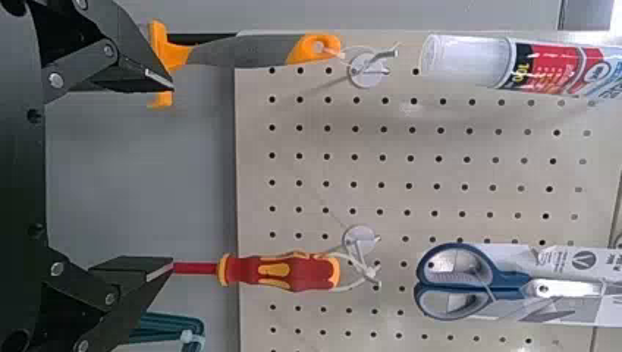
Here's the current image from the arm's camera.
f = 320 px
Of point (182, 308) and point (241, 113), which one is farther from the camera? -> point (182, 308)
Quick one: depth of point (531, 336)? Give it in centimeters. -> 35.3
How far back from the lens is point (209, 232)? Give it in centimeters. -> 38.5
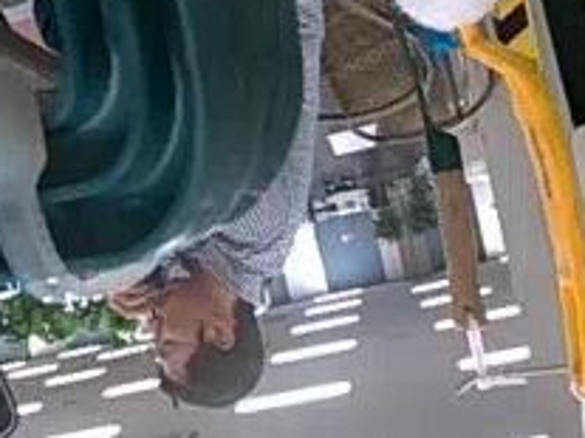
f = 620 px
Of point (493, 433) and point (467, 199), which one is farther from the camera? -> point (493, 433)
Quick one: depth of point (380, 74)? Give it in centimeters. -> 163.1
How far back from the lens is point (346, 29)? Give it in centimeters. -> 151.3
